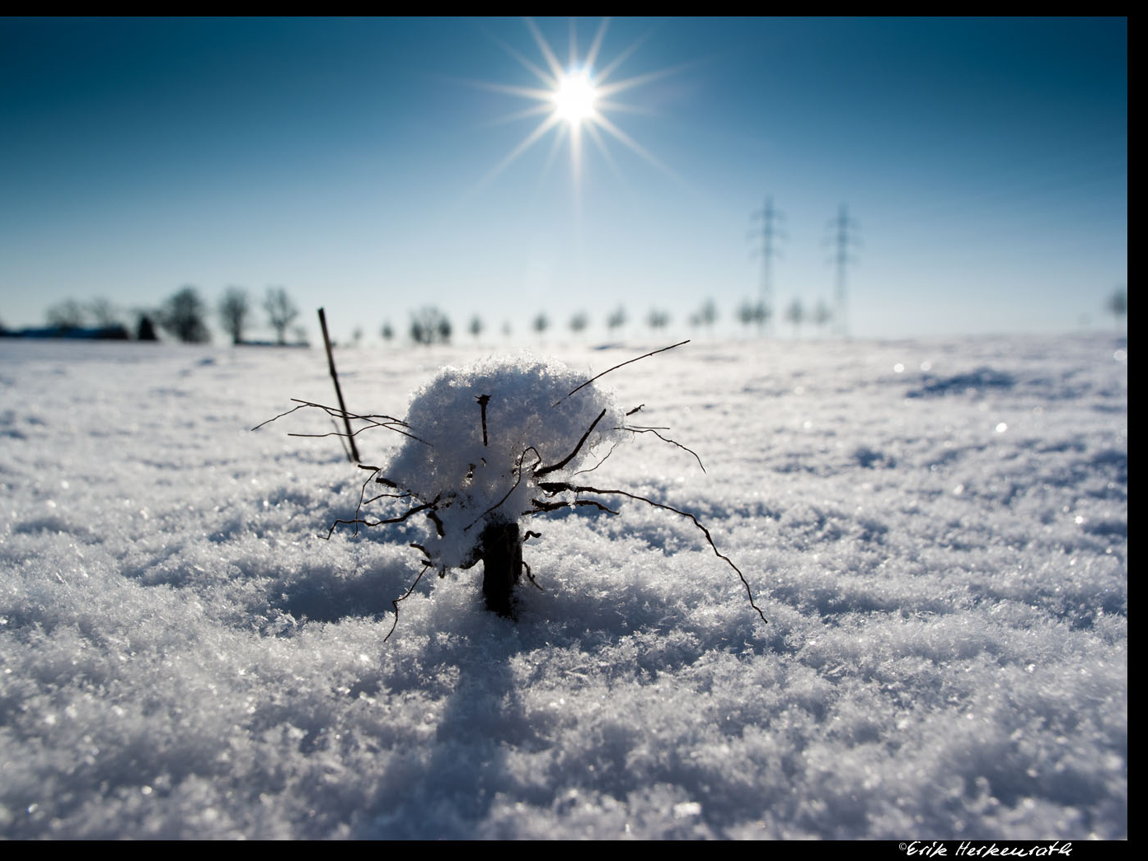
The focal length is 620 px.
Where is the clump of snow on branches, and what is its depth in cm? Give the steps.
Position in the image: (508, 449)
Opposite edges: (417, 498), (588, 380)
Size in the image = sqrt((588 - 417)^2 + (498 - 380)^2) = 208 px
Physical size ≈ 8.4 cm
Distance = focal length * physical size / size in the image = 620 * 8.4 / 208 = 25.0 cm
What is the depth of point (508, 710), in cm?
22.0
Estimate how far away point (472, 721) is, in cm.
21.7
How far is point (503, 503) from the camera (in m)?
0.250
